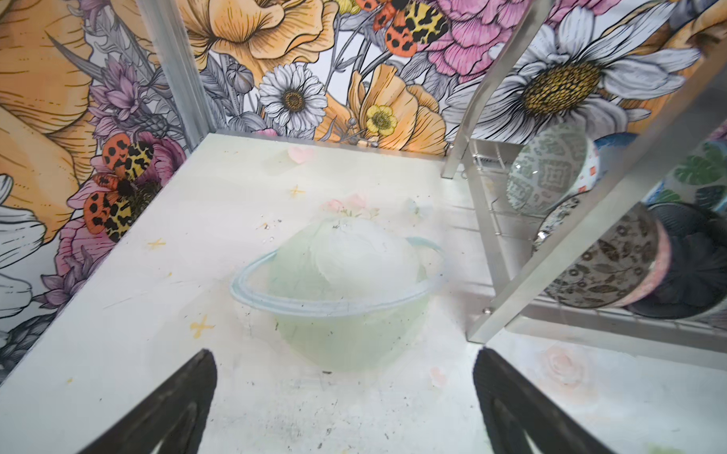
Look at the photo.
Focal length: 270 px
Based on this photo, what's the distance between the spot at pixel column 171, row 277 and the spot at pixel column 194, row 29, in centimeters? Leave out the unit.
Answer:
38.1
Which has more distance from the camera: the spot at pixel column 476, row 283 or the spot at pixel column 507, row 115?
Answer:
spot at pixel column 507, row 115
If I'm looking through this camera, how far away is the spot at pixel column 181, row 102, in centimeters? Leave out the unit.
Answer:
46.3
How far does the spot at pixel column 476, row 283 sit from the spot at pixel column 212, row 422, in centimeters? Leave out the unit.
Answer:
31.2
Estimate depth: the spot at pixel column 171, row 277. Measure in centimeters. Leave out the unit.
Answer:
30.9
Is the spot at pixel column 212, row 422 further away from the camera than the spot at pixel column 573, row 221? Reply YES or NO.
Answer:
YES
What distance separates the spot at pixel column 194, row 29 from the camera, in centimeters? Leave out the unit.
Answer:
41.2
